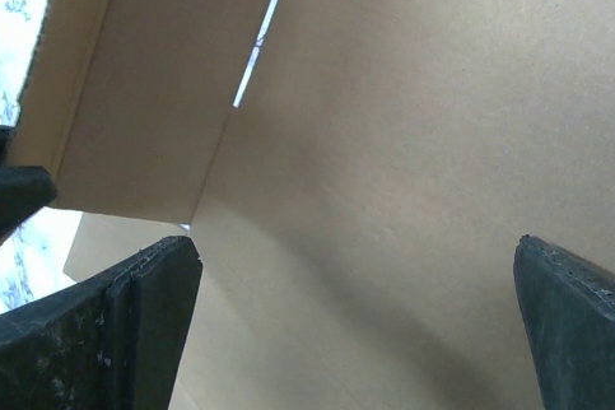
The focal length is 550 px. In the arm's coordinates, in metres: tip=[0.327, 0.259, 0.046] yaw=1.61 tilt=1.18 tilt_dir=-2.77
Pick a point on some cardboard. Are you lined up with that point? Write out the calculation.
Cardboard: pixel (586, 55)
Where the gripper would land, going straight down: (425, 254)
Offset right in the picture ≈ 0.055 m
Offset up in the picture ≈ 0.052 m
Picture right, in the arm's axes = (cos(yaw), sin(yaw)) = (cos(1.61), sin(1.61)) = (-0.039, 0.999)
Picture up, in the arm's axes = (-sin(yaw), cos(yaw)) = (-0.999, -0.039)
Move = offset right × picture right + offset up × picture up = 0.055 × (-0.039, 0.999) + 0.052 × (-0.999, -0.039) = (-0.054, 0.053) m
Target = tip + move = (0.327, 0.259) + (-0.054, 0.053) = (0.273, 0.312) m
Length of the move = √((-0.054)² + 0.053²) = 0.076 m
Lined up (within 0.02 m)? 0.076 ≥ 0.02, so no
